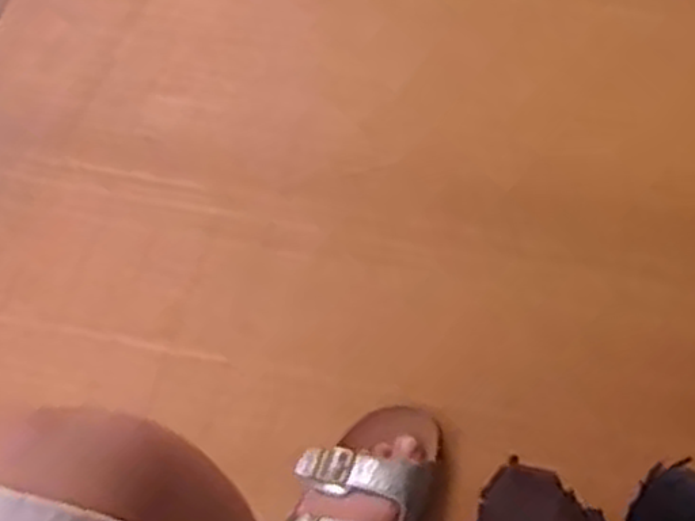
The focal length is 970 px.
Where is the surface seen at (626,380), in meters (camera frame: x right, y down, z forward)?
(0.288, 0.125, 0.971)

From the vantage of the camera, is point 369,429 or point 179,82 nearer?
point 369,429

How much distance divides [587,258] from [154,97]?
1.691 ft

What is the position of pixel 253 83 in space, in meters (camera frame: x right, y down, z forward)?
(-0.101, -0.198, 1.098)

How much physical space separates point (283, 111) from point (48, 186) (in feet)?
0.87

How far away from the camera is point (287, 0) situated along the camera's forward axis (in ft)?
3.71

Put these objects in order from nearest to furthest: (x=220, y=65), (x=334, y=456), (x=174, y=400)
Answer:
1. (x=334, y=456)
2. (x=174, y=400)
3. (x=220, y=65)

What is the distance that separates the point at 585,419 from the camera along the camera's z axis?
0.96 m

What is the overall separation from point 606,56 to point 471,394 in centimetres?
41.8

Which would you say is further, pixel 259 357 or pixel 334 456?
pixel 259 357

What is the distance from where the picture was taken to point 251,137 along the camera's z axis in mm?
1075

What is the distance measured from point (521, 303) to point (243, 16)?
46.1 cm

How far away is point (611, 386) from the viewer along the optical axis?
97.3 cm

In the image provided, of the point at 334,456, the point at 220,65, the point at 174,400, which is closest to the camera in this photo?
the point at 334,456

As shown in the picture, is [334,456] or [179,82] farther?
[179,82]

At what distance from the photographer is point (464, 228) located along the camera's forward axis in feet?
3.45

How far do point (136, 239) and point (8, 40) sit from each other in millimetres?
310

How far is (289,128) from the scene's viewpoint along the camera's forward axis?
1073mm

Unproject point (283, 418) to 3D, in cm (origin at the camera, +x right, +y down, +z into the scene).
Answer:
(-5.9, 15.5, 98.4)

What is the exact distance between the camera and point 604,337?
0.99m

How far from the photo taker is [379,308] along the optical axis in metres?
1.03

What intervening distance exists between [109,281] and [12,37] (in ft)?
1.10

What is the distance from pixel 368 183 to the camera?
106.8 centimetres
